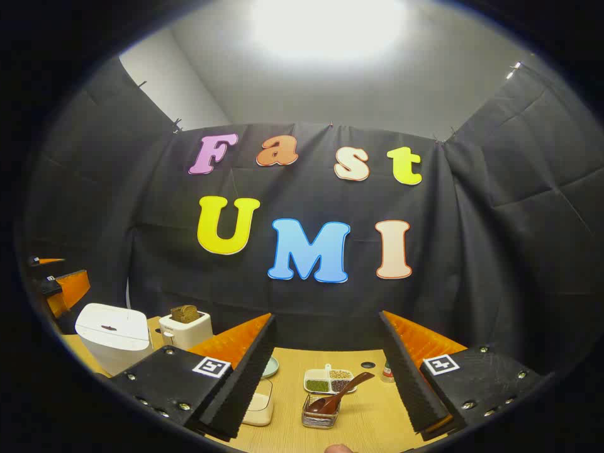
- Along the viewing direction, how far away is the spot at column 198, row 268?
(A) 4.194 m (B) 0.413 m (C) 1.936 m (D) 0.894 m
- D
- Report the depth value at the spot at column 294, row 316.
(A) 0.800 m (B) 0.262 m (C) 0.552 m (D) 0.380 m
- A
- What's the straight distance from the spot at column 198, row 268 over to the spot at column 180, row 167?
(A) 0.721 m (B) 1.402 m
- A
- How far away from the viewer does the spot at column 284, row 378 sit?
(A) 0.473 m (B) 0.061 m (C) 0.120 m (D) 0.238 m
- A
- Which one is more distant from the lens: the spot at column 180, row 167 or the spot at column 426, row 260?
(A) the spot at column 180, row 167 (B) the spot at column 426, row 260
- A
